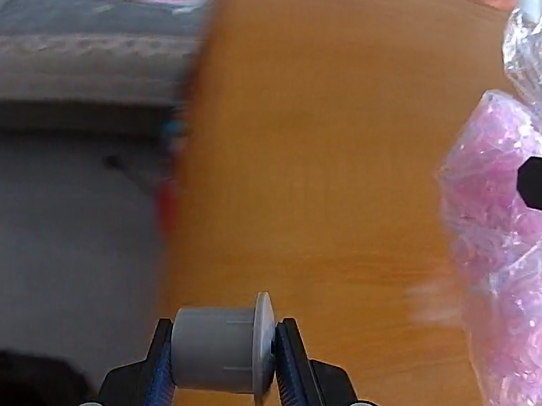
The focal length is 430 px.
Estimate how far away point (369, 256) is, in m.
0.220
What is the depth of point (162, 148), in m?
1.180
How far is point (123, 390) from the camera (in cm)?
8.6
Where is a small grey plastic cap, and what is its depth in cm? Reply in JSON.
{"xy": [220, 349], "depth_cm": 10.4}
